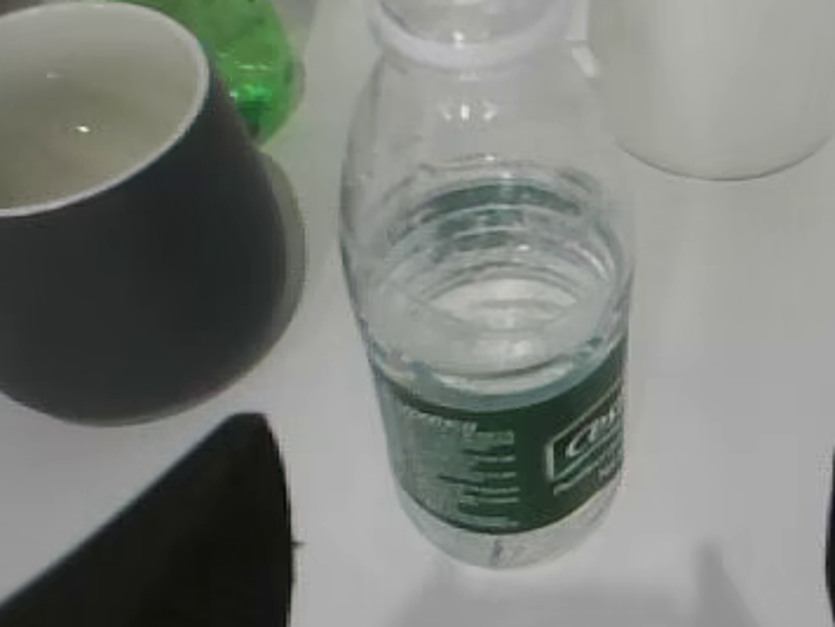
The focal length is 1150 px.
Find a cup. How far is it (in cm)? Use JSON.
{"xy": [69, 172], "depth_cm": 31.1}
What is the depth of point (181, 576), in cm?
9.1
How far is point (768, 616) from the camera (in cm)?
27.3
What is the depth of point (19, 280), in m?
0.26
